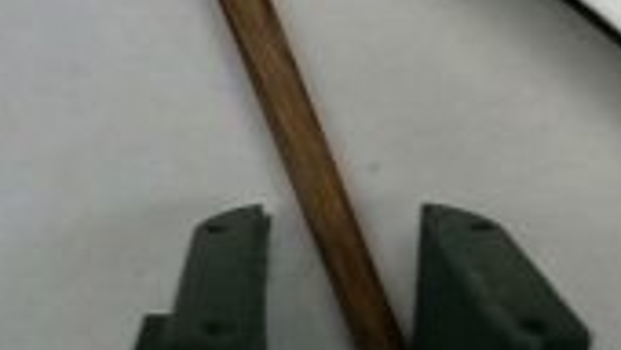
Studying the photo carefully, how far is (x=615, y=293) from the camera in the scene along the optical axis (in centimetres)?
11.2

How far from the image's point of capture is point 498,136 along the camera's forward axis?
4.45 inches

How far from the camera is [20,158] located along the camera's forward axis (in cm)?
10.9

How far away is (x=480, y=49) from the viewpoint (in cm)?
11.4

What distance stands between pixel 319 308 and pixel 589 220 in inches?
1.57

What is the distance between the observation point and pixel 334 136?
0.367ft

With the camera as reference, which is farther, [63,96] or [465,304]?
[63,96]

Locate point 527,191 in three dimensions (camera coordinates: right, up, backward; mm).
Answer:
(30, -2, -113)

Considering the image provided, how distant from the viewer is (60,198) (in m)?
0.11

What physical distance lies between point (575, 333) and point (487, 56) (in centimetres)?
5.4

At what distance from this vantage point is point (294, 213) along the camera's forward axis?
11.1cm

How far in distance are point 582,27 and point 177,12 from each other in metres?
0.06

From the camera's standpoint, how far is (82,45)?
111 mm

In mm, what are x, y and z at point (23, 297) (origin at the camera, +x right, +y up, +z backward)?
(-40, -17, -108)

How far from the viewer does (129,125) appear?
0.363 ft

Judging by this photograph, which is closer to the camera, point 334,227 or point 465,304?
point 465,304

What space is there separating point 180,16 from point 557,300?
2.58 inches

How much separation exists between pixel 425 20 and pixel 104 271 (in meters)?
0.06

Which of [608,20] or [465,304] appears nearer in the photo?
[465,304]

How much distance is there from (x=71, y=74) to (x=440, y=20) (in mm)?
52

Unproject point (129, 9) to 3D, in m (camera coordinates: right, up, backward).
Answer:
(-0.026, 0.023, -0.112)
